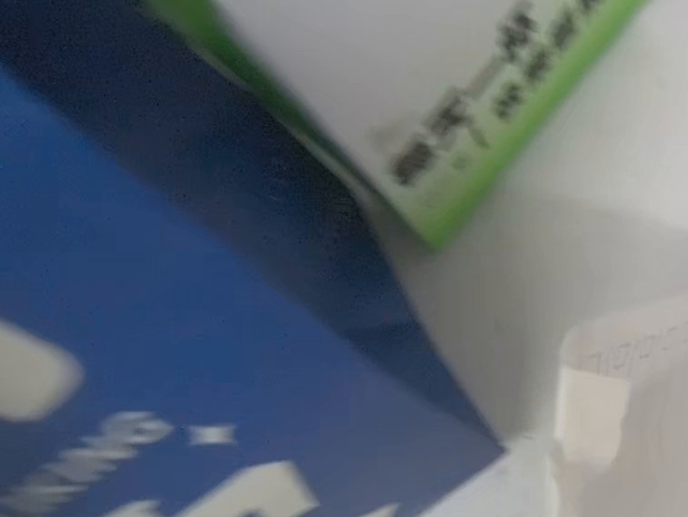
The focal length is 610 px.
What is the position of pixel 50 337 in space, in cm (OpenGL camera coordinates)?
(-3.7, -1.0, -9.3)

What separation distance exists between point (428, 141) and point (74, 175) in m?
0.103

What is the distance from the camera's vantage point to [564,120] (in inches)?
8.76

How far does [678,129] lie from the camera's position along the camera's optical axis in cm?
20.6

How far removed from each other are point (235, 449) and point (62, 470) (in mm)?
27

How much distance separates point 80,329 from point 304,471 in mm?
56

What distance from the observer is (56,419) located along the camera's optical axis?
100 millimetres

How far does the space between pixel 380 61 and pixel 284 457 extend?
86mm

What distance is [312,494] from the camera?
5.43 inches

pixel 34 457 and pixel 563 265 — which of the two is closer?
pixel 34 457

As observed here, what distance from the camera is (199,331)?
10.2 centimetres

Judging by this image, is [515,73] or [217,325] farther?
[515,73]

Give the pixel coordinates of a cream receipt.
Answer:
(641, 456)

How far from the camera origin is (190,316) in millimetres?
100

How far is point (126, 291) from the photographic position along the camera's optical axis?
94 mm

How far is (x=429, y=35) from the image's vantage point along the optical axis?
0.502ft

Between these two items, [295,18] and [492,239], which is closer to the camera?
[295,18]

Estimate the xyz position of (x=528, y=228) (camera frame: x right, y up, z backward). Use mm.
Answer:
(68, 10, -214)
